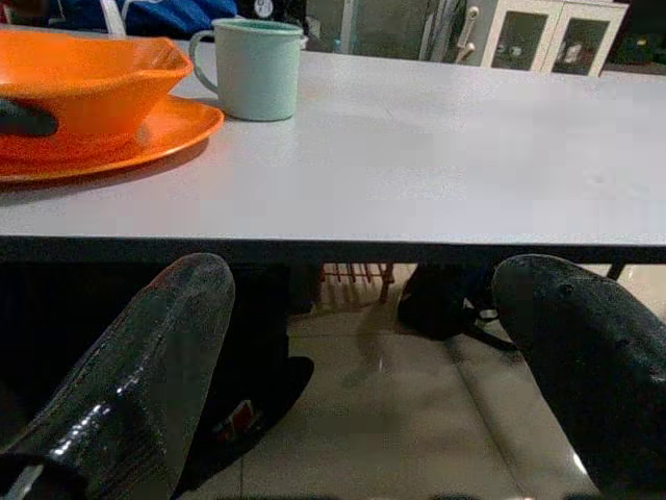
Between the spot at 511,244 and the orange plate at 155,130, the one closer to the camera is the spot at 511,244.
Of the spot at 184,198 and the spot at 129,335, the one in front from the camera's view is the spot at 129,335.
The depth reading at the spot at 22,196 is 24.3 centimetres.
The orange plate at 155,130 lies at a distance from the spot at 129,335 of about 31.1 centimetres.
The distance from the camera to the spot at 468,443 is 93.5 centimetres.
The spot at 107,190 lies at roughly 25.9 centimetres from the camera.
